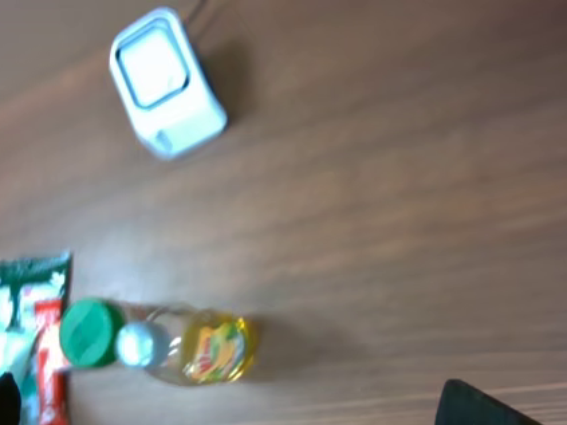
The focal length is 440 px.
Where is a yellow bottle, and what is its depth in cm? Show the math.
Position in the image: (192, 346)
Opposite edges: (186, 306), (186, 384)
Span in the image = 384 - 306 = 78 px
Physical span ≈ 5.9 cm
Depth = focal length * physical span / span in the image = 440 * 5.9 / 78 = 33.3 cm
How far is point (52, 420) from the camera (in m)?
0.48
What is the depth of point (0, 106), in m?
0.69
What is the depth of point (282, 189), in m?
0.45
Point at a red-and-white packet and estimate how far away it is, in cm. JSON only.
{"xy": [54, 397], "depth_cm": 48.8}
